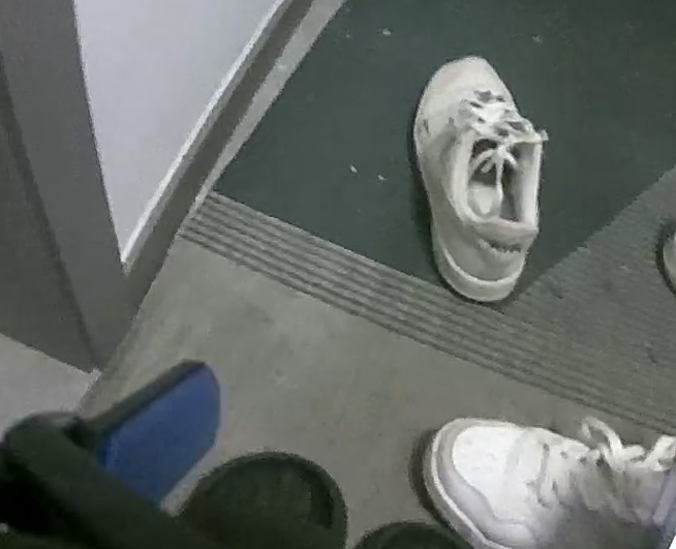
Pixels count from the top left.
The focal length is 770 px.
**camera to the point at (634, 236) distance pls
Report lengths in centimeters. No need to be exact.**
73 cm.

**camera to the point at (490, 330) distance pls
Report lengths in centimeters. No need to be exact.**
66 cm.

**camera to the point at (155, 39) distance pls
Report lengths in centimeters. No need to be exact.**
50 cm.

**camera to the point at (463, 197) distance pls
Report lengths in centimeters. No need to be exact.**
62 cm.

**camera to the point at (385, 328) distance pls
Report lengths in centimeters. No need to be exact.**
65 cm.

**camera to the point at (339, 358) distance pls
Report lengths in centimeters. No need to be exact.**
63 cm.

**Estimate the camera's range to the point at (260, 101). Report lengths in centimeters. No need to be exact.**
75 cm.

